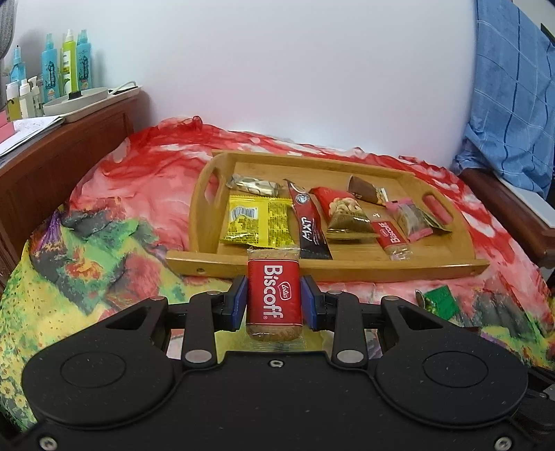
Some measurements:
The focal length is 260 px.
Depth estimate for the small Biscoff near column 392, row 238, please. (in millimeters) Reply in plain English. Seen from the camera, the small Biscoff near column 392, row 238 lies at a depth of 288mm.
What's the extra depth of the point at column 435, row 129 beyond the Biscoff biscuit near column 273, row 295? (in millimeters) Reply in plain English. The range offset of the point at column 435, row 129 beyond the Biscoff biscuit near column 273, row 295 is 504mm.
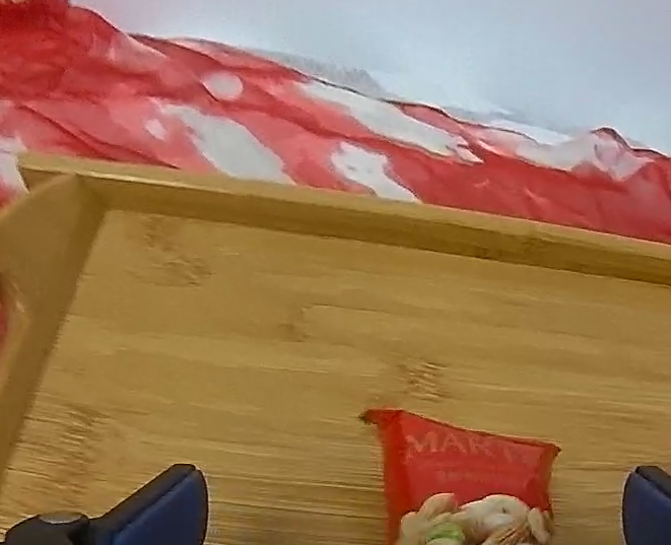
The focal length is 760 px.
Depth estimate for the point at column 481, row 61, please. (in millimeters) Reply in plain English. Seen from the camera, the point at column 481, row 61 lies at a depth of 553mm.
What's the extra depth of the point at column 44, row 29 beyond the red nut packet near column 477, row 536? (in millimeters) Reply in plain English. The range offset of the point at column 44, row 29 beyond the red nut packet near column 477, row 536 is 334mm.
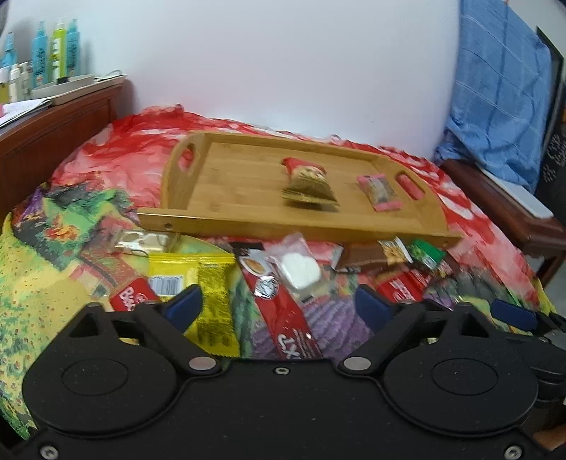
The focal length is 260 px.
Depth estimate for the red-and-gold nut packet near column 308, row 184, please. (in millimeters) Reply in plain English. Seen from the camera, the red-and-gold nut packet near column 308, row 184 lies at a depth of 292mm.
